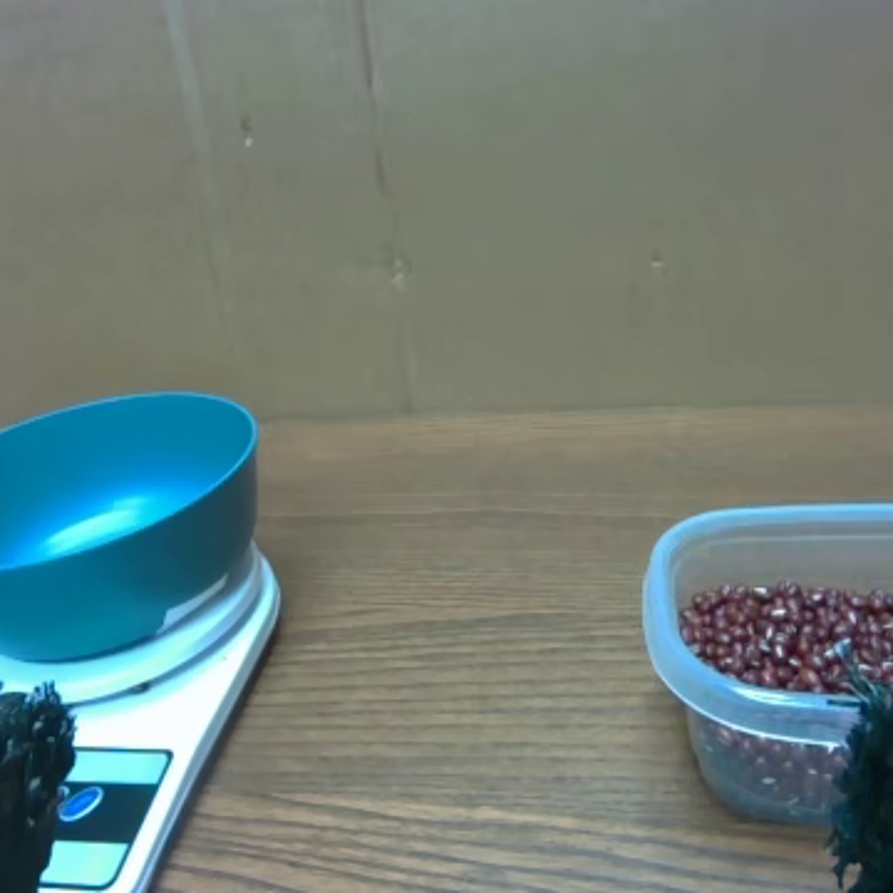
Prompt: fingers to the white scale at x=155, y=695 how far
Response: 290 millimeters.

Prompt: fingers to the blue bowl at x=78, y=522 how far
Response: 401 millimeters.

